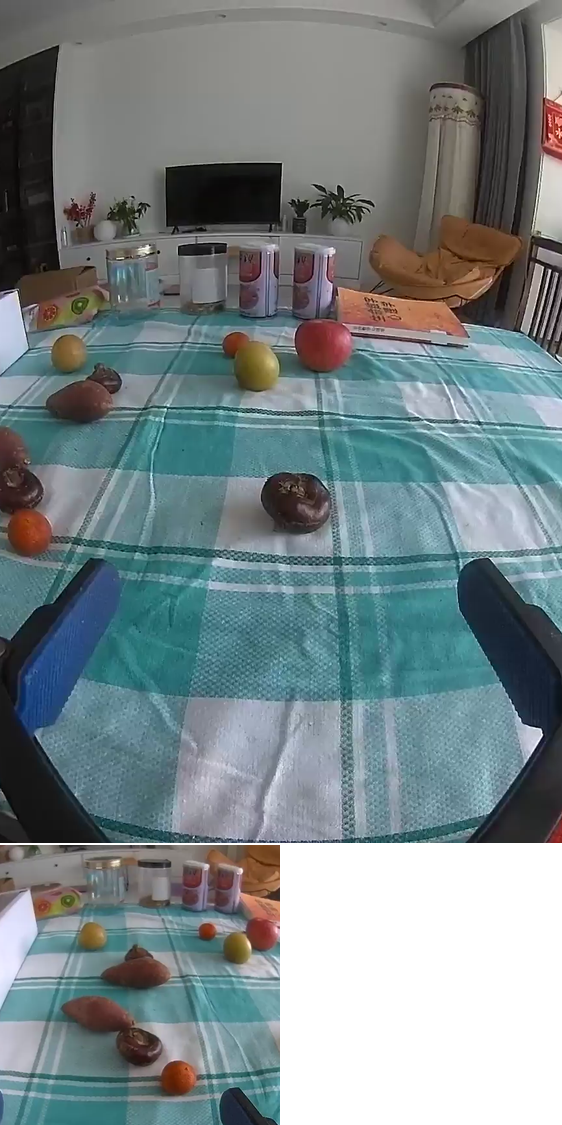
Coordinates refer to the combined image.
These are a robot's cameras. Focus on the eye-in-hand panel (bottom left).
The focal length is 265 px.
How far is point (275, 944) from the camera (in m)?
0.454
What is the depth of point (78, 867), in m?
2.565
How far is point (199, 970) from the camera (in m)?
0.388
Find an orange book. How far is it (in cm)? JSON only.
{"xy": [277, 913], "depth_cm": 53.6}
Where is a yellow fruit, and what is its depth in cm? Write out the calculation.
Position in the image: (92, 935)
Edges: (92, 921), (92, 950)
Size in the image = 950 - 921 = 29 px
True size ≈ 4.9 cm
Depth = focal length * true size / size in the image = 265 * 4.9 / 29 = 44.8 cm
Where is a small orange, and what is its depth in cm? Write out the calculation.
Position in the image: (177, 1077)
Edges: (178, 1059), (178, 1095)
Size in the image = 1095 - 1059 = 36 px
True size ≈ 3.2 cm
Depth = focal length * true size / size in the image = 265 * 3.2 / 36 = 23.6 cm
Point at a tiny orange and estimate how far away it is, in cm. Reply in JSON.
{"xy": [206, 930], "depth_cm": 46.0}
